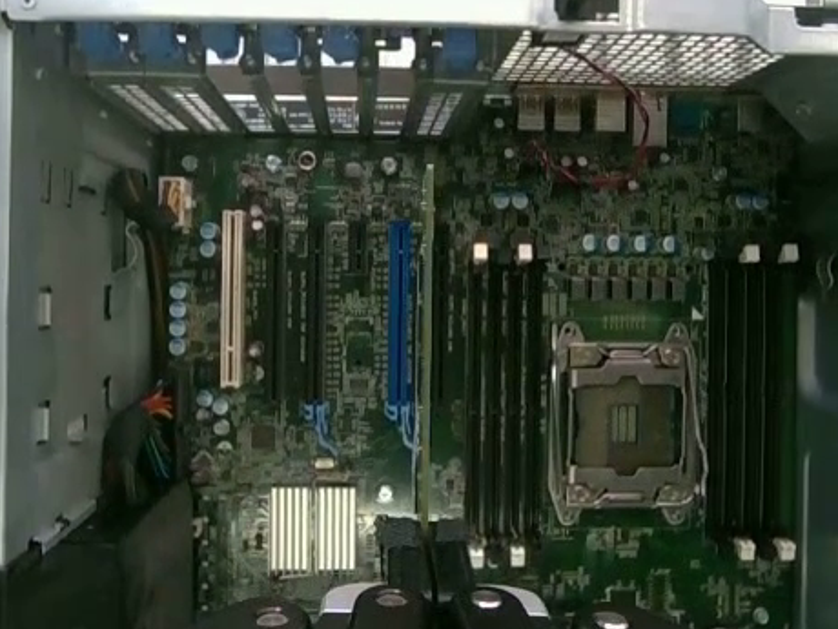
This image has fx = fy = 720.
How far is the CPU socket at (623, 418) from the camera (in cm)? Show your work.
True size ≈ 8.3 cm
Endpoints: (620, 343), (628, 507)
Apparent size = sqrt((628 - 620)^2 + (507 - 343)^2) = 164 px
Distance from the camera = focal length * true size / apparent size = 720 * 8.3 / 164 = 36.4 cm
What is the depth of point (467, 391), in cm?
36.1
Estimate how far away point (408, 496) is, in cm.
36.2
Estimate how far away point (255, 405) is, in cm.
36.0
